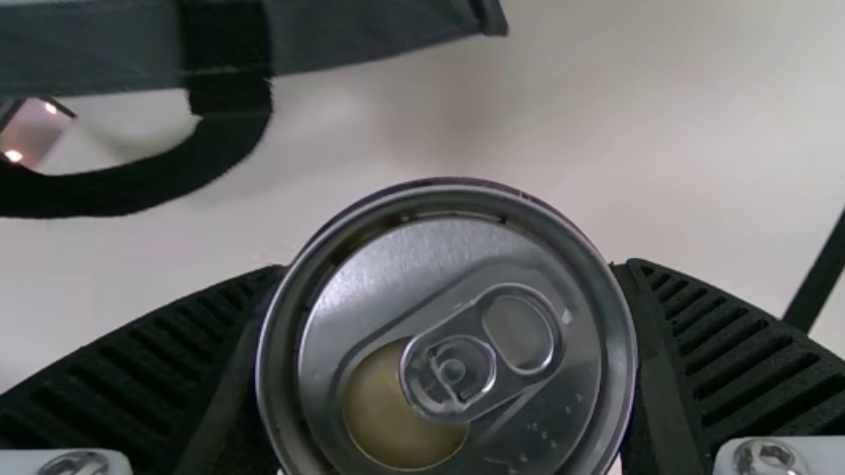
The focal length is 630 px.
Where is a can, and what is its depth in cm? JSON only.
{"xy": [447, 356], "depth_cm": 9.0}
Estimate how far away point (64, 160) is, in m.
0.31
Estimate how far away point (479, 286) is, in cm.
9.3
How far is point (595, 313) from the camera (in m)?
0.10
